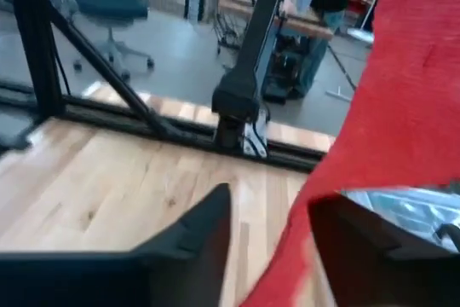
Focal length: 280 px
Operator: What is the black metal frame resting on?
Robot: The wooden tabletop
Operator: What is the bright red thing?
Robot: A piece of red cloth
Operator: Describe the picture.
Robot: A gripper holds a red cloth above a light wooden table with a black metal frame, with a rolling chair and workshop clutter in the background.
Operator: What's the camera's distance to the spot located at (434, 94)? No need to be exact.
Robot: Roughly 82 millimetres.
Operator: Before grasping the spot located at (434, 94), what lateral and vertical alignment move is needed? No need to be exact.
Robot: 47 millimetres right, 43 millimetres up.
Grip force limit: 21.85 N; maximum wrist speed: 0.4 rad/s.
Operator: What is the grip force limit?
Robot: 21.85 N
